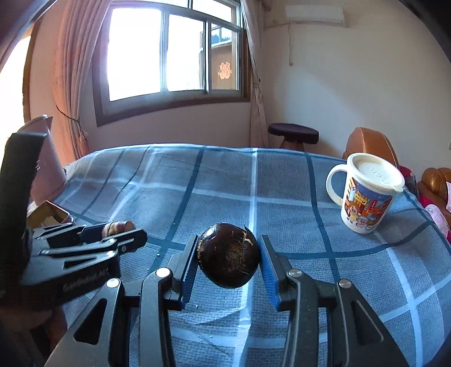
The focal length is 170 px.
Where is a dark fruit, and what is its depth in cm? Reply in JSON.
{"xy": [228, 258], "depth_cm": 9.7}
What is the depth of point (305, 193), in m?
0.273
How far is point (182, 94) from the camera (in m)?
1.370
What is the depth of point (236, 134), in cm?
207.4
